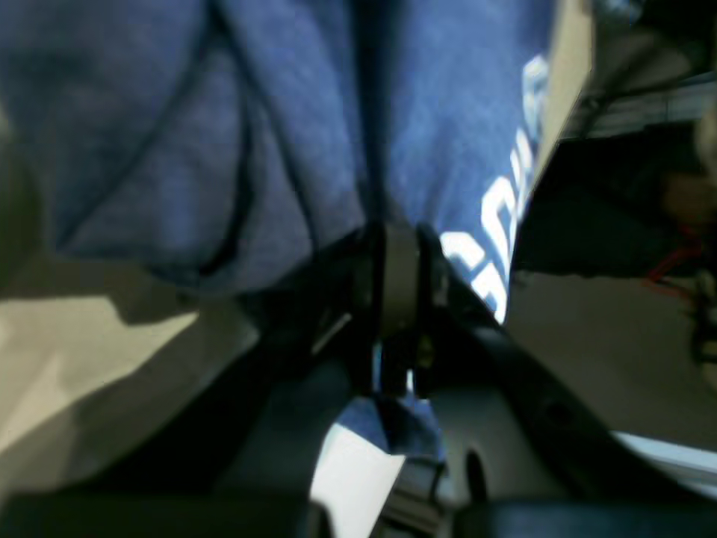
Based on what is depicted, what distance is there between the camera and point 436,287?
0.298ft

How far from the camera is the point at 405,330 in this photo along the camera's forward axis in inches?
3.76

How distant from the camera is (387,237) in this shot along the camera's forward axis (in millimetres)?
99

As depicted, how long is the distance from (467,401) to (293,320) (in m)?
0.038

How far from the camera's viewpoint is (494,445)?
2.61 inches

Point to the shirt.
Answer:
(211, 112)

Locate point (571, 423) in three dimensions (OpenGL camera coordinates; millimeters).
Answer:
(32, -23, -58)

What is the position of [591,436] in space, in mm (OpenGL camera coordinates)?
(34, -24, -56)

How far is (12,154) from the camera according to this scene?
0.083m

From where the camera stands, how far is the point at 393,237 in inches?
3.88

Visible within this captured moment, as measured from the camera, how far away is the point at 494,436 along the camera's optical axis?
2.61 inches

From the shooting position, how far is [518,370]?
6.7 centimetres
